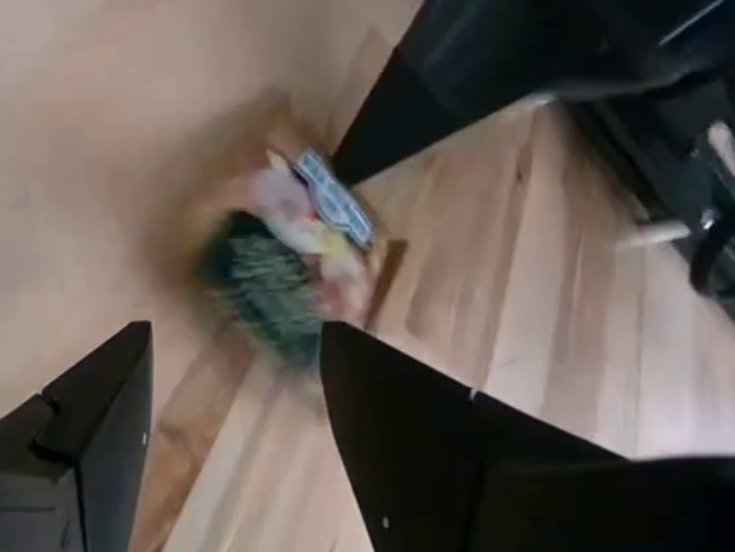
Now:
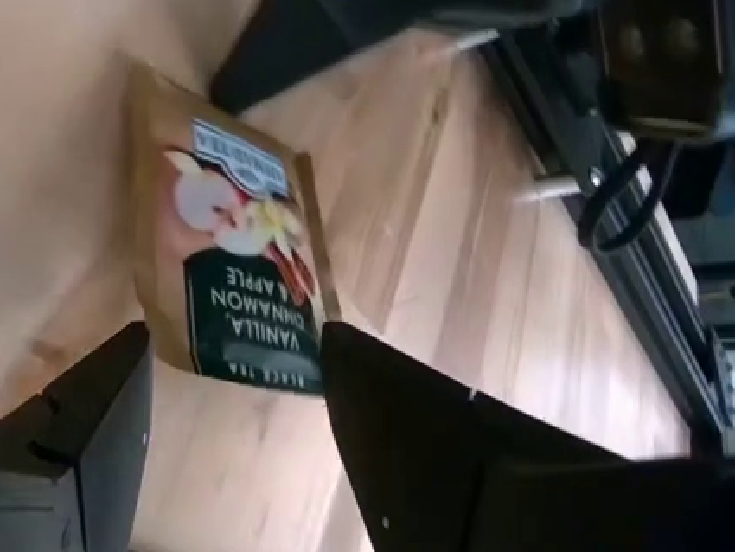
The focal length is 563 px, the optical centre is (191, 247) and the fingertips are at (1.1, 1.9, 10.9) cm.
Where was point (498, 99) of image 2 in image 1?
[586, 148]
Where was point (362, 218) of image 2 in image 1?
[451, 283]
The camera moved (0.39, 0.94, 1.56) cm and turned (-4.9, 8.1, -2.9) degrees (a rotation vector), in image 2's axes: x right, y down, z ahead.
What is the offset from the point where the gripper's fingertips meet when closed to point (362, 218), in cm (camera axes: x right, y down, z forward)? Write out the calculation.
In image 1: (451, 283)
Lens distortion: small
Without the rotation = (451, 283) rotated by (4.9, -8.1, 2.9) degrees = (358, 245)
Disparity in y = 245 − 218 = 27 px
Pixels from centre = 245 − 247 = -2 px
Depth = (focal length × move down − pixels from centre × move ahead) / disparity = (563 × 0.94 − (-2) × 1.56) / 27 = (529.22 − (-3.12)) / 27 = 532.34 / 27 = 19.7 cm
Right of the camera = (x − centre x) × depth / focal length = (362 − 191) × 19.7 / 563 = 6.0 cm
Down from the camera = (y − centre y) × depth / focal length = (218 − 247) × 19.7 / 563 = -1.0 cm
Offset = (right, down, depth) − fingertips = (6.0, -1.0, 19.7) − (1.1, 1.9, 10.9) = (4.9, -2.9, 8.8) cm
Between the fingers? no
